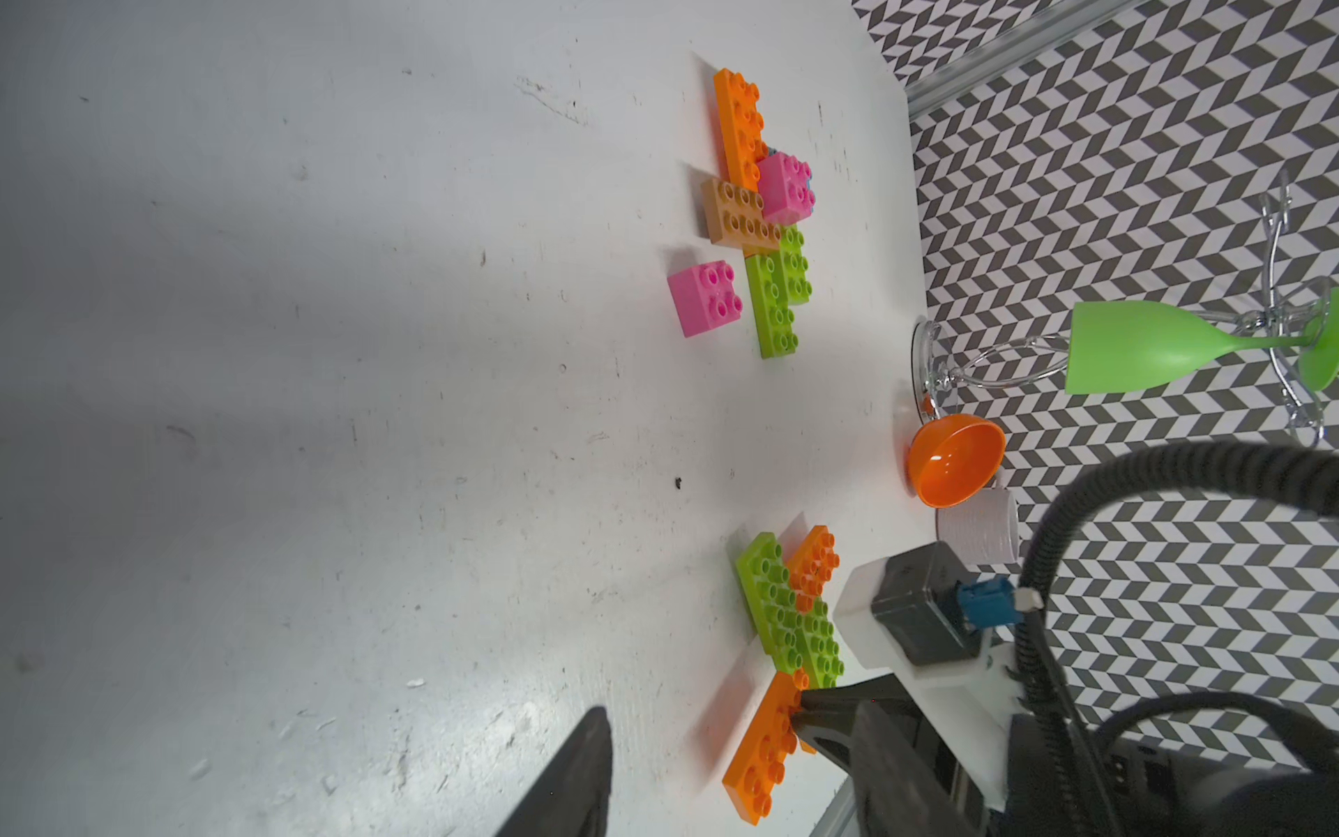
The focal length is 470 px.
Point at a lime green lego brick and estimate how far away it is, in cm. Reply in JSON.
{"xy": [764, 577], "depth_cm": 28.2}
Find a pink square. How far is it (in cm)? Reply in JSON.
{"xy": [708, 306], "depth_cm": 25.4}
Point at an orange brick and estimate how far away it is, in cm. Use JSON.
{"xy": [736, 94], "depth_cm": 28.5}
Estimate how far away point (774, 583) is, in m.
0.28
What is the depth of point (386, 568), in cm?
14.7
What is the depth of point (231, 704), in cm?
12.0
